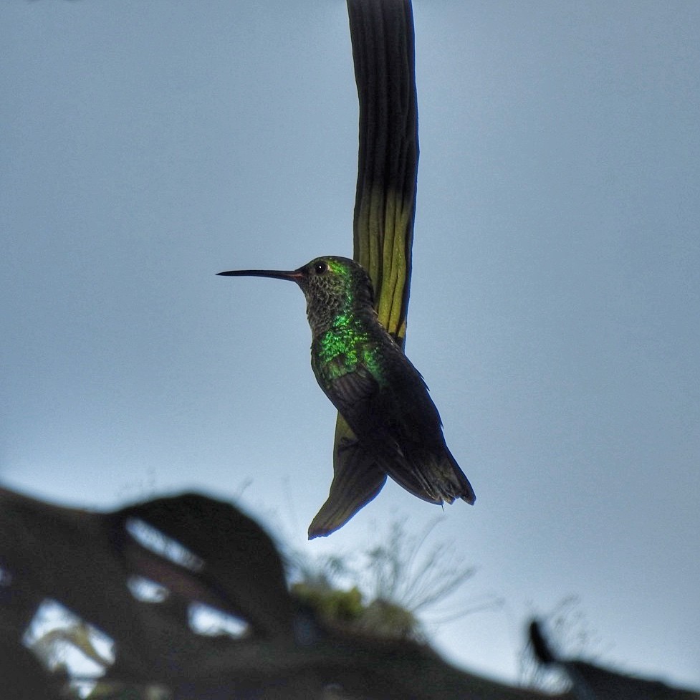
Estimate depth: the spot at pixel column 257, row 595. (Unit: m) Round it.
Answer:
Depth: 0.21 m.
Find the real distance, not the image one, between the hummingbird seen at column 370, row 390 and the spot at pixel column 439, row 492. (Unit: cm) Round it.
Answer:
The distance is about 3 cm.
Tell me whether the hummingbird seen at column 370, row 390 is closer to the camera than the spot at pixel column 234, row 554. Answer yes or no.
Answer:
no
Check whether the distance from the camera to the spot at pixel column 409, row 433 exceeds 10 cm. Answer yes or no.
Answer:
yes
